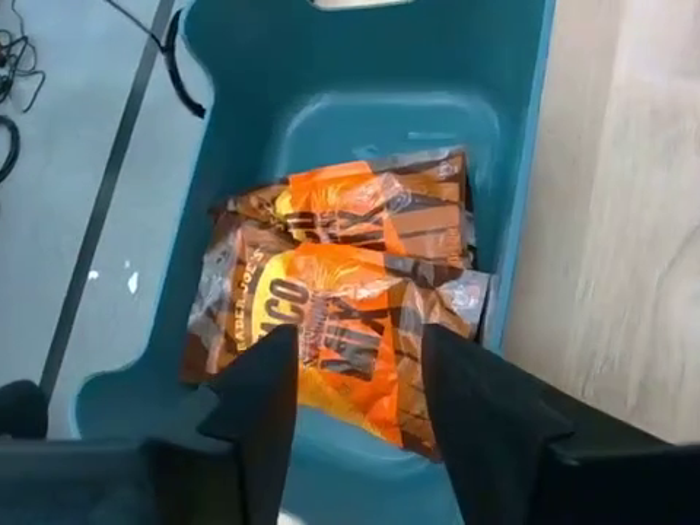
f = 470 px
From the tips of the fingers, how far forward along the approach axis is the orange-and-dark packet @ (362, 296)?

around 76 mm

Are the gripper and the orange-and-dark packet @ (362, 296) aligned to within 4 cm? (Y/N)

Y

